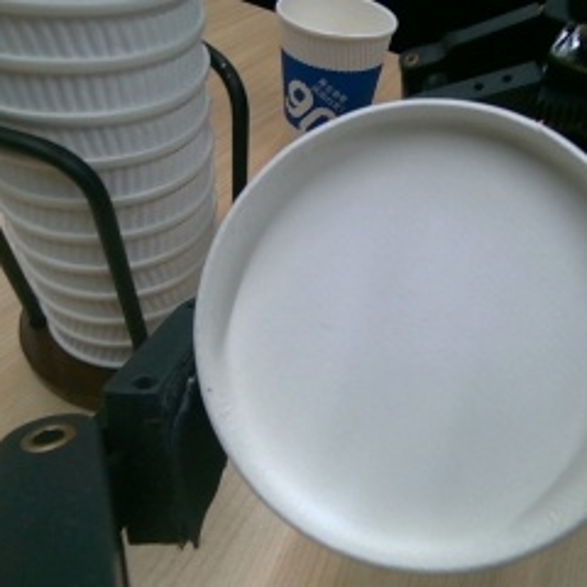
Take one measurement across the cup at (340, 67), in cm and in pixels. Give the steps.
True size ~ 6.5 cm
Edges: (282, 67), (380, 67)
Apparent size = 380 - 282 = 98 px
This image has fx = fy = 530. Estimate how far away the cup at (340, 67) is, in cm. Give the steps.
Depth = focal length * true size / apparent size = 530 * 6.5 / 98 = 35.2 cm
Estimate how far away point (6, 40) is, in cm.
13.5
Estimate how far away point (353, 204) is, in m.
0.077
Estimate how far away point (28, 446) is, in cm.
6.5
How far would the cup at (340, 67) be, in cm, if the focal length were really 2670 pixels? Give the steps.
Depth = focal length * true size / apparent size = 2670 * 6.5 / 98 = 177.1 cm
